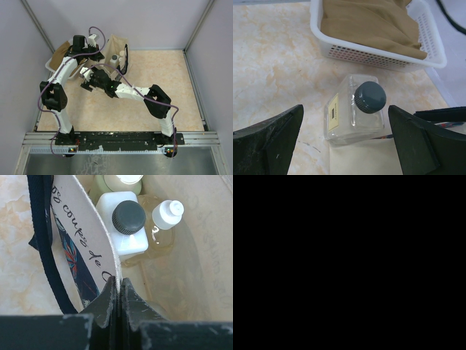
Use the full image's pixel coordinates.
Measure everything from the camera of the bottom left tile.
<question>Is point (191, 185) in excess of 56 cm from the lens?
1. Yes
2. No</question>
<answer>2</answer>
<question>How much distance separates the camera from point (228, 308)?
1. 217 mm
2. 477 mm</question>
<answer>1</answer>
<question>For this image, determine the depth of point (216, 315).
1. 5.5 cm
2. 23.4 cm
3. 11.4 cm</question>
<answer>2</answer>
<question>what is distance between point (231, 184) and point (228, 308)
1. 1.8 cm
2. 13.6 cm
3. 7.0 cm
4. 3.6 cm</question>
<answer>2</answer>
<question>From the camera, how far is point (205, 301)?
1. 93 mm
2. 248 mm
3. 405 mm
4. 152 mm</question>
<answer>2</answer>
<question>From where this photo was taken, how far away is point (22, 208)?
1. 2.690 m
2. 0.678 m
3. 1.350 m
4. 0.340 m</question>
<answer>4</answer>
